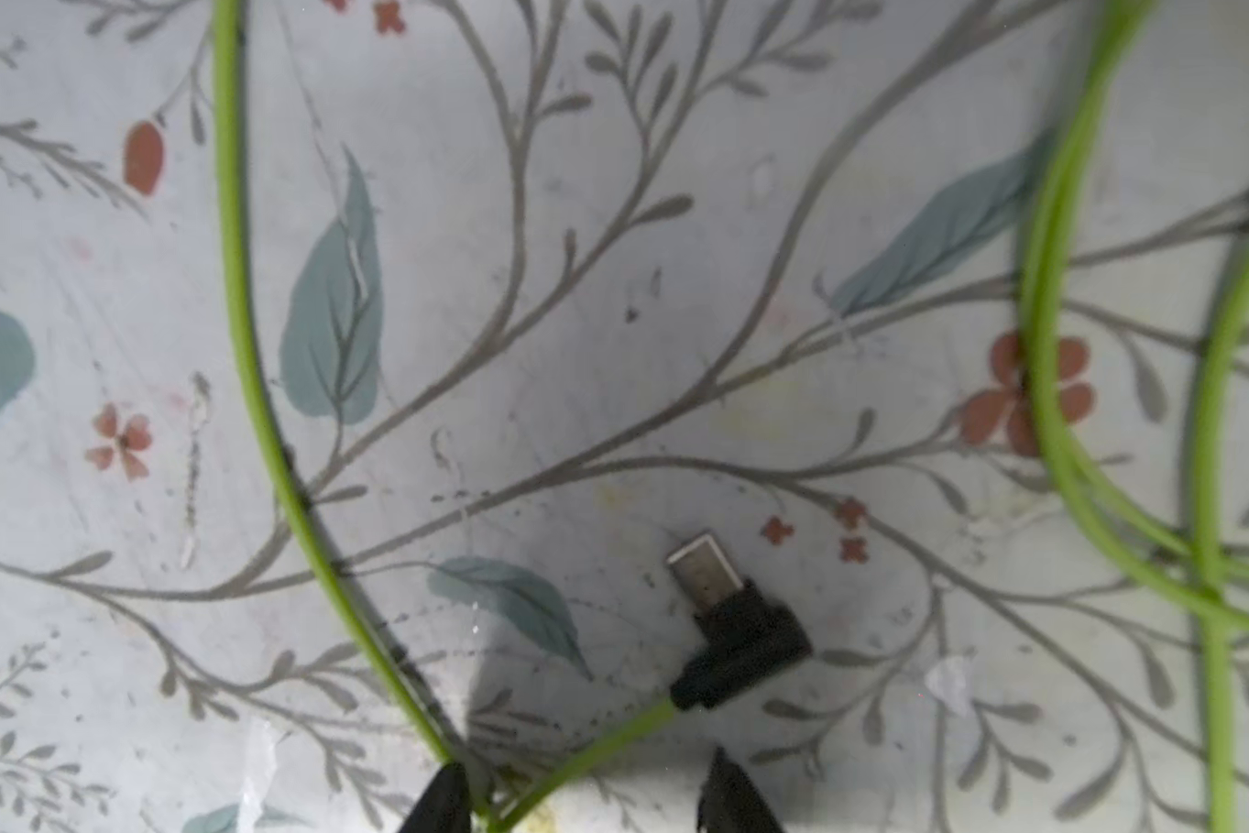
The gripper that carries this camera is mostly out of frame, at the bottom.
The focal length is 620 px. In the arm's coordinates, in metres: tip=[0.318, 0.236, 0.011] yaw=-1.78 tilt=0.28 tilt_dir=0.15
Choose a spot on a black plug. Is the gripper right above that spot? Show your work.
Black plug: pixel (753, 635)
Where the gripper would land: (600, 792)
Offset right in the image ≈ 0.022 m
Offset up in the image ≈ 0.028 m
Image right, in the arm's axes = (cos(yaw), sin(yaw)) = (cos(-1.78), sin(-1.78)) = (-0.208, -0.978)
Image up, in the arm's axes = (-sin(yaw), cos(yaw)) = (0.978, -0.208)
Move = offset right · image right + offset up · image up = 0.022 · (-0.208, -0.978) + 0.028 · (0.978, -0.208) = (0.023, -0.027) m
New position = tip + move = (0.318, 0.236) + (0.023, -0.027) = (0.341, 0.209) m
Length of the move = √(0.023² + (-0.027)²) = 0.035 m
Lined up (within 0.02 m)? 0.035 ≥ 0.02, so no
